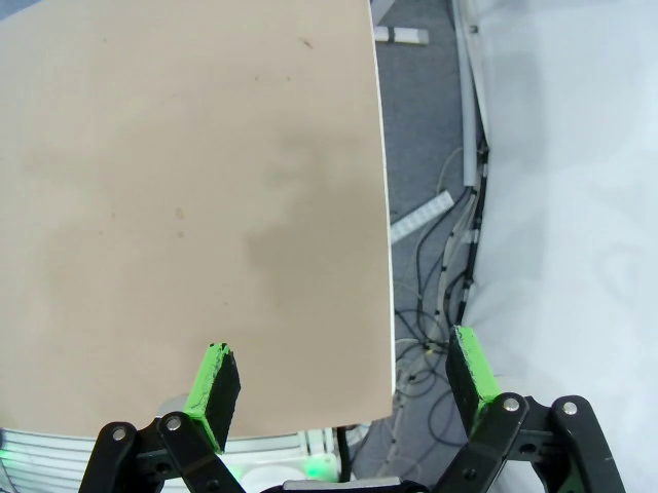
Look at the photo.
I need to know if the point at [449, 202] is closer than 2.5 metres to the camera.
Yes

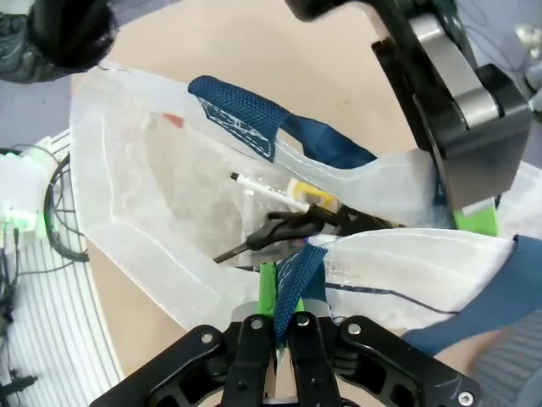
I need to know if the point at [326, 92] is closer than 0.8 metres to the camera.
Yes

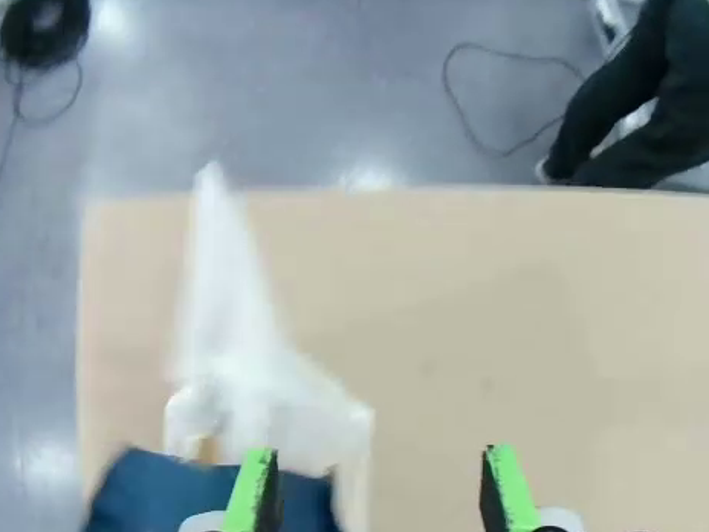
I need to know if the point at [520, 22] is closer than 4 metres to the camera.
Yes

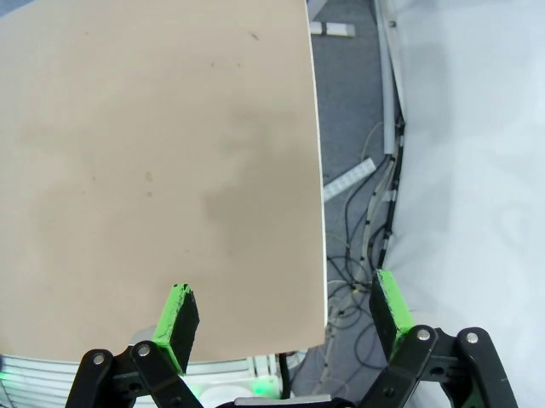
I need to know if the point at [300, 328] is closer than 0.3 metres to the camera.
No

